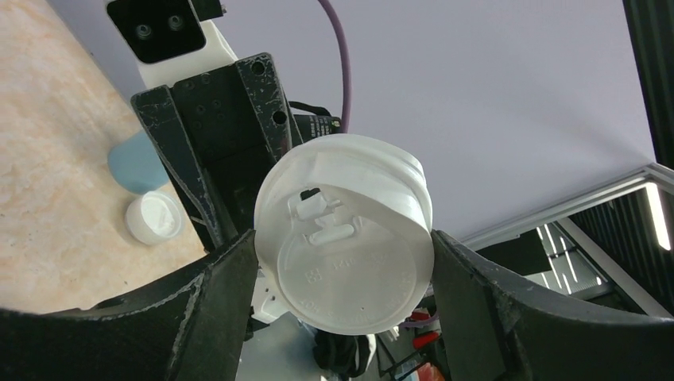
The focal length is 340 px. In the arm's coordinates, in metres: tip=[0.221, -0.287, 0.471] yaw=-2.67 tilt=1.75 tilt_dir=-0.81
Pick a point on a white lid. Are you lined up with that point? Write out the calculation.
White lid: pixel (345, 244)
Going straight down, the gripper lands at: (342, 235)
Error right in the image ≈ -0.002 m
Error up in the image ≈ -0.009 m
Image right, in the arm's axes = (cos(yaw), sin(yaw)) = (cos(-2.67), sin(-2.67)) = (-0.891, -0.454)
Image up, in the arm's axes = (-sin(yaw), cos(yaw)) = (0.454, -0.891)
Move = error right × image right + error up × image up = -0.002 × (-0.891, -0.454) + (-0.009) × (0.454, -0.891) = (-0.002, 0.009) m
Goal = tip + move = (0.221, -0.287) + (-0.002, 0.009) = (0.219, -0.278) m
Length of the move = √((-0.002)² + 0.009²) = 0.009 m
Lined up (within 0.02 m)? 0.009 < 0.02, so yes
